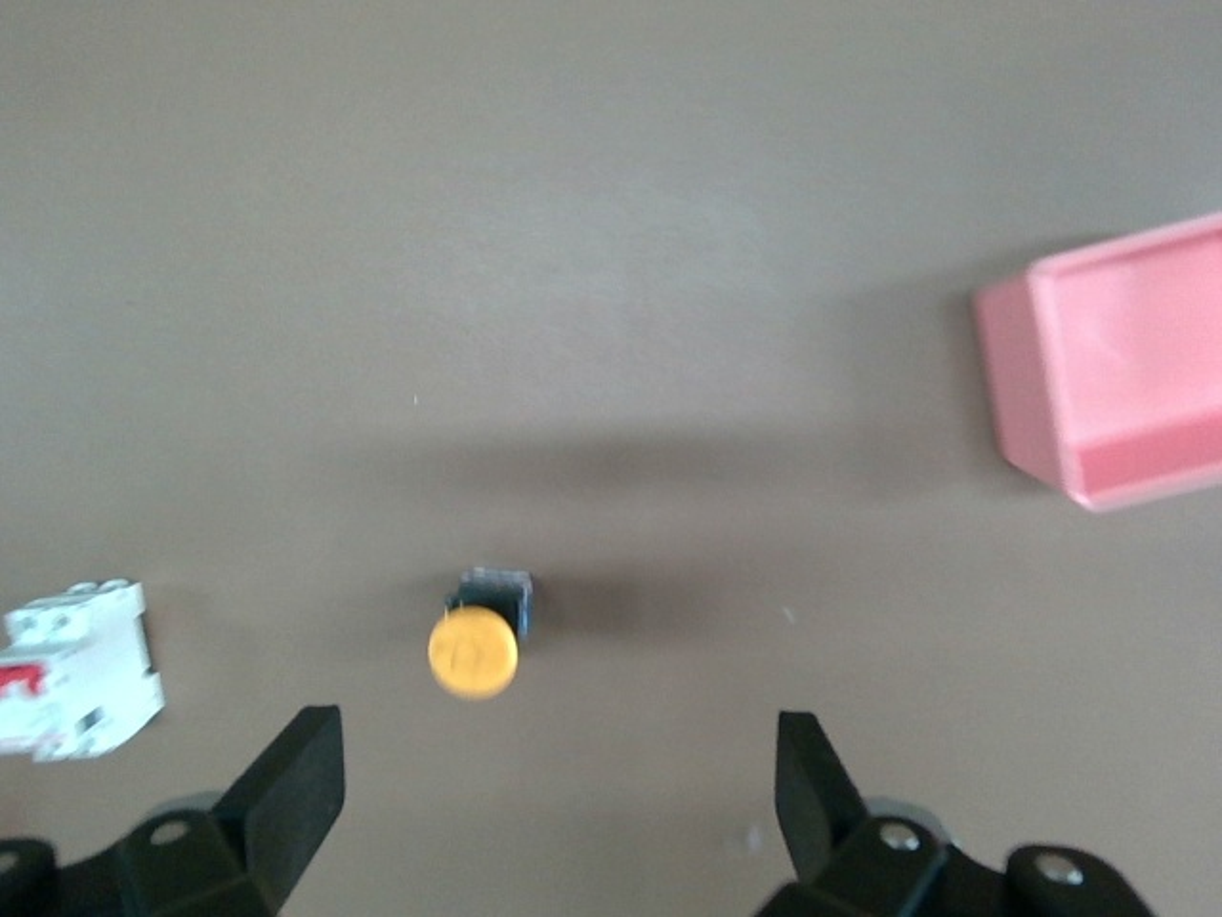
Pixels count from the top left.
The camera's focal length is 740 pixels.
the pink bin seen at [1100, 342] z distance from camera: 0.378 metres
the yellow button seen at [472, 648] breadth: 0.038 metres
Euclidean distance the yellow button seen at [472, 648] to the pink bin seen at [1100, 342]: 0.347 metres
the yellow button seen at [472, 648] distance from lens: 0.317 metres
